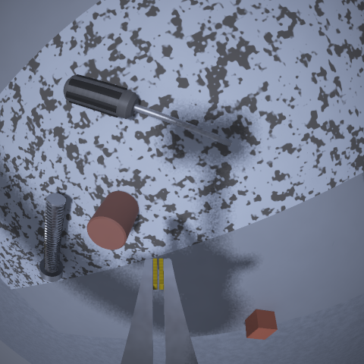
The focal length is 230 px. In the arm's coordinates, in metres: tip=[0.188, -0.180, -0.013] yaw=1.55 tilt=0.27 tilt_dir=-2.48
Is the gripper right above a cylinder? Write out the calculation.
Cylinder: pixel (113, 220)
Where the gripper would land: (173, 194)
Gap right in the image ≈ -0.040 m
Gap up in the image ≈ -0.003 m
Image right, in the arm's axes = (cos(yaw), sin(yaw)) = (cos(1.55), sin(1.55)) = (0.021, 1.000)
Image up, in the arm's axes = (-sin(yaw), cos(yaw)) = (-1.000, 0.021)
Move = gap right × image right + gap up × image up = -0.040 × (0.021, 1.000) + (-0.003) × (-1.000, 0.021) = (0.002, -0.040) m
Target = tip + move = (0.188, -0.180) + (0.002, -0.040) = (0.190, -0.220) m
Length of the move = √(0.002² + (-0.040)²) = 0.040 m
Lined up (within 0.02 m)? 0.040 ≥ 0.02, so no
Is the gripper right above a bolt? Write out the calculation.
Bolt: pixel (53, 238)
Where the gripper would land: (173, 194)
Gap right in the image ≈ -0.120 m
Gap up in the image ≈ -0.053 m
Image right, in the arm's axes = (cos(yaw), sin(yaw)) = (cos(1.55), sin(1.55)) = (0.021, 1.000)
Image up, in the arm's axes = (-sin(yaw), cos(yaw)) = (-1.000, 0.021)
Move = gap right × image right + gap up × image up = -0.120 × (0.021, 1.000) + (-0.053) × (-1.000, 0.021) = (0.050, -0.121) m
Target = tip + move = (0.188, -0.180) + (0.050, -0.121) = (0.238, -0.301) m
Length of the move = √(0.050² + (-0.121)²) = 0.131 m
Lined up (within 0.02 m)? 0.131 ≥ 0.02, so no
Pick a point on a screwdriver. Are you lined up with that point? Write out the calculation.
Screwdriver: pixel (121, 103)
Where the gripper would land: (173, 194)
Gap right in the image ≈ -0.035 m
Gap up in the image ≈ 0.079 m
Image right, in the arm's axes = (cos(yaw), sin(yaw)) = (cos(1.55), sin(1.55)) = (0.021, 1.000)
Image up, in the arm's axes = (-sin(yaw), cos(yaw)) = (-1.000, 0.021)
Move = gap right × image right + gap up × image up = -0.035 × (0.021, 1.000) + 0.079 × (-1.000, 0.021) = (-0.080, -0.033) m
Target = tip + move = (0.188, -0.180) + (-0.080, -0.033) = (0.108, -0.213) m
Length of the move = √((-0.080)² + (-0.033)²) = 0.087 m
Lined up (within 0.02 m)? 0.087 ≥ 0.02, so no
